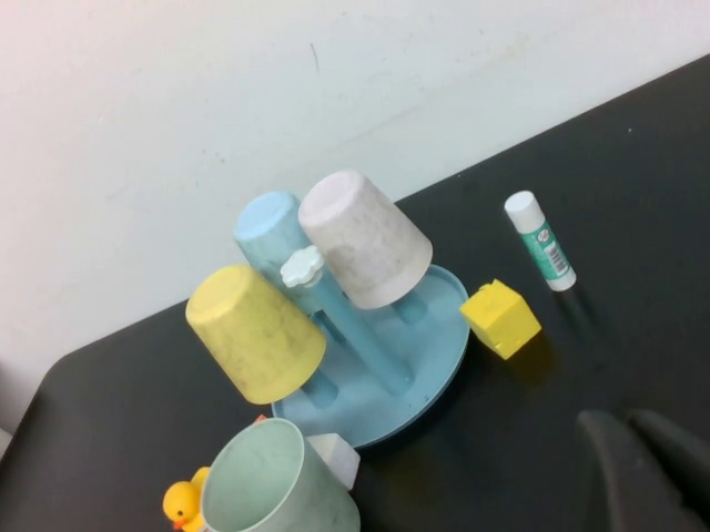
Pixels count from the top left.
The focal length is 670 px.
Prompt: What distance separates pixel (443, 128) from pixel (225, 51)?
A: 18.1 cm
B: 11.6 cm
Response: A

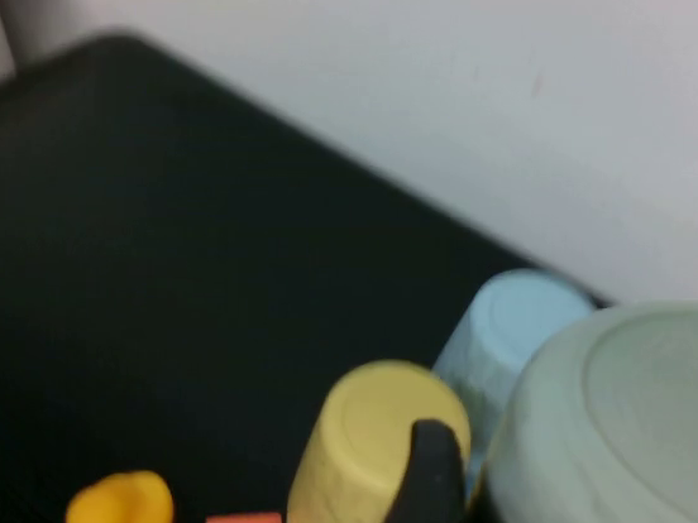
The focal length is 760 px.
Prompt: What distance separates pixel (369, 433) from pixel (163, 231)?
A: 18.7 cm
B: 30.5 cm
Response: B

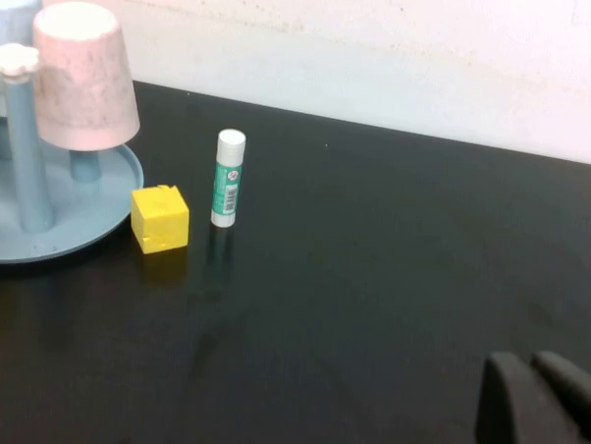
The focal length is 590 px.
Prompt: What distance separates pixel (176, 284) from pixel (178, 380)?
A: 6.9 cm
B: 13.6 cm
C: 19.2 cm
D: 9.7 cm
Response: A

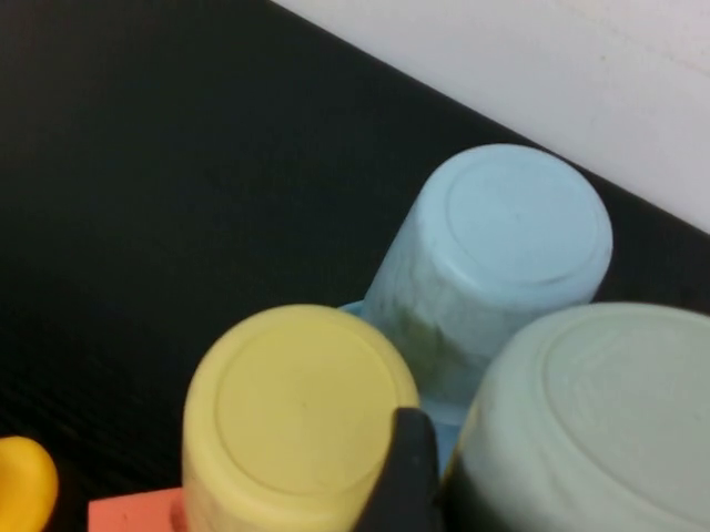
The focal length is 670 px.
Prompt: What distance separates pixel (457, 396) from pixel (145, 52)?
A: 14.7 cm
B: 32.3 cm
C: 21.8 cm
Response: B

